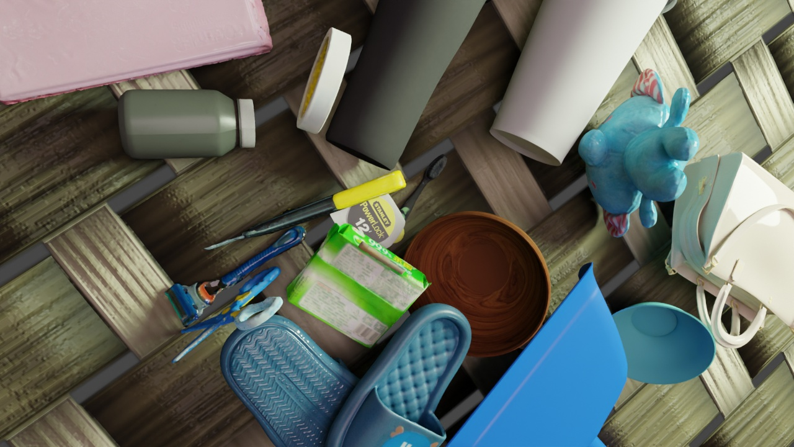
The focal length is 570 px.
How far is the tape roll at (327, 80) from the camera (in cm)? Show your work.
Opposite edges: (341, 31), (307, 132)
Real span across the line of sight ≈ 9.7 cm
Apparent span = √((341 - 307)² + (132 - 31)²) = 107 px
Depth = focal length · real span / apparent span = 570 · 9.7 / 107 = 51.7 cm
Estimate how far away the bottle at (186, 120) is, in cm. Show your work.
Opposite edges: (118, 124), (255, 124)
Real span across the line of sight ≈ 12.0 cm
Apparent span = 255 - 118 = 137 px
Depth = focal length · real span / apparent span = 570 · 12.0 / 137 = 49.9 cm
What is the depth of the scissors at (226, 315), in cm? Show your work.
Opposite edges: (172, 362), (278, 268)
Real span across the line of sight ≈ 12.6 cm
Apparent span = √((278 - 172)² + (362 - 268)²) = 142 px
Depth = focal length · real span / apparent span = 570 · 12.6 / 142 = 50.6 cm
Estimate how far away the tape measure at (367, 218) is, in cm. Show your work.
Opposite edges: (330, 216), (405, 216)
Real span across the line of sight ≈ 7.5 cm
Apparent span = 405 - 330 = 75 px
Depth = focal length · real span / apparent span = 570 · 7.5 / 75 = 57.0 cm
